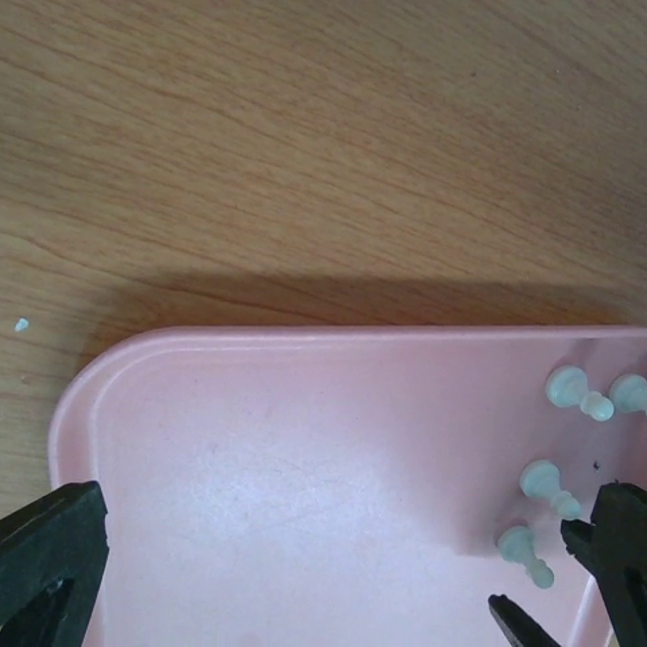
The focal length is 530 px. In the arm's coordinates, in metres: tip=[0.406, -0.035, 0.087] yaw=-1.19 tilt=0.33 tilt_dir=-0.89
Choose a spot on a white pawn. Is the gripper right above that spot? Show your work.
White pawn: pixel (568, 390)
Spot straight below the gripper: (277, 366)
Offset right in the image ≈ 0.103 m
Offset up in the image ≈ -0.021 m
Image right, in the arm's axes = (cos(yaw), sin(yaw)) = (cos(-1.19), sin(-1.19)) = (0.372, -0.928)
Image up, in the arm's axes = (-sin(yaw), cos(yaw)) = (0.928, 0.372)
Move = offset right × image right + offset up × image up = 0.103 × (0.372, -0.928) + (-0.021) × (0.928, 0.372) = (0.019, -0.103) m
Target = tip + move = (0.406, -0.035) + (0.019, -0.103) = (0.425, -0.138) m
Distance to move = √(0.019² + (-0.103)²) = 0.105 m
Lined up (within 0.02 m)? 0.105 ≥ 0.02, so no
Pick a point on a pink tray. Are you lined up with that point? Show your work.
Pink tray: pixel (310, 484)
Spot straight below the gripper: (277, 366)
Offset right in the image ≈ 0.009 m
Offset up in the image ≈ -0.045 m
Image right, in the arm's axes = (cos(yaw), sin(yaw)) = (cos(-1.19), sin(-1.19)) = (0.372, -0.928)
Image up, in the arm's axes = (-sin(yaw), cos(yaw)) = (0.928, 0.372)
Move = offset right × image right + offset up × image up = 0.009 × (0.372, -0.928) + (-0.045) × (0.928, 0.372) = (-0.038, -0.025) m
Target = tip + move = (0.406, -0.035) + (-0.038, -0.025) = (0.368, -0.060) m
Distance to move = √((-0.038)² + (-0.025)²) = 0.045 m
Lined up (within 0.02 m)? 0.045 ≥ 0.02, so no
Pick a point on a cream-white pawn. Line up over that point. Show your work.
Cream-white pawn: pixel (541, 477)
Spot straight below the gripper: (277, 366)
Offset right in the image ≈ 0.099 m
Offset up in the image ≈ -0.058 m
Image right, in the arm's axes = (cos(yaw), sin(yaw)) = (cos(-1.19), sin(-1.19)) = (0.372, -0.928)
Image up, in the arm's axes = (-sin(yaw), cos(yaw)) = (0.928, 0.372)
Move = offset right × image right + offset up × image up = 0.099 × (0.372, -0.928) + (-0.058) × (0.928, 0.372) = (-0.017, -0.113) m
Target = tip + move = (0.406, -0.035) + (-0.017, -0.113) = (0.389, -0.148) m
Distance to move = √((-0.017)² + (-0.113)²) = 0.114 m
Already lined up (within 0.02 m)? 0.114 ≥ 0.02, so no
